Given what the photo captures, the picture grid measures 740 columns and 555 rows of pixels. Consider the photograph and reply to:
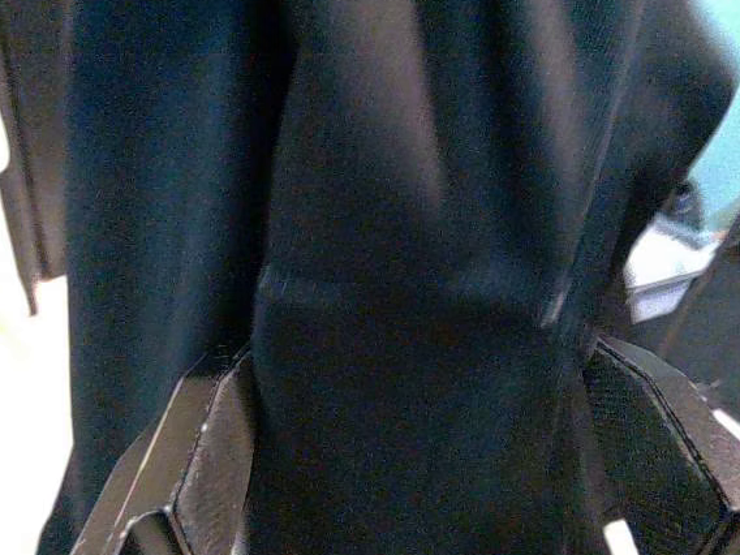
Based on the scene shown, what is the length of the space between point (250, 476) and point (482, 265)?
2.21 inches

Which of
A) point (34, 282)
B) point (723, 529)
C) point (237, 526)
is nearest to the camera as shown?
point (723, 529)

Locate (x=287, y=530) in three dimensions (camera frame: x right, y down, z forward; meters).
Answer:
(-0.016, 0.049, 0.101)

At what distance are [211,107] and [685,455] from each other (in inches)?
3.39

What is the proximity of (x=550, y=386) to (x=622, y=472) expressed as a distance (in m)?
0.018

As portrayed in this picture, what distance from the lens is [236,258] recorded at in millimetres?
90

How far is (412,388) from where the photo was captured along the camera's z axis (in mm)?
89

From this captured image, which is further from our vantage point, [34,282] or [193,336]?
[34,282]

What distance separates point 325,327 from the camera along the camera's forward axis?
0.277ft

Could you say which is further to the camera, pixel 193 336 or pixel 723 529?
pixel 193 336

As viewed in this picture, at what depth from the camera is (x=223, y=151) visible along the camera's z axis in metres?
0.083

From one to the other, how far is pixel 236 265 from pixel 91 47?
41 mm

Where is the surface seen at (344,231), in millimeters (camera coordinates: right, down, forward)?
(-4, -7, 78)

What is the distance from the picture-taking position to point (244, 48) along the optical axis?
0.078 meters

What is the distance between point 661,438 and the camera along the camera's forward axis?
78 millimetres

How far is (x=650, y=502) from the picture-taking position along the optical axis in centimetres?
8.1

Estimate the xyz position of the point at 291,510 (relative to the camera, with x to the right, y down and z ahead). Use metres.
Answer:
(-0.015, 0.044, 0.099)

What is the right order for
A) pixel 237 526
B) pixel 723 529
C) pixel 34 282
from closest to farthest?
pixel 723 529
pixel 237 526
pixel 34 282

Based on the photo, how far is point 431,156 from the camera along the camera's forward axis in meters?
0.076

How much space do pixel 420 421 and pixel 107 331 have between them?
0.062 meters

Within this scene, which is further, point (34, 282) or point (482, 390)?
point (34, 282)

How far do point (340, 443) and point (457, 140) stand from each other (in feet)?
0.180

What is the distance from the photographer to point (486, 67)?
0.249ft
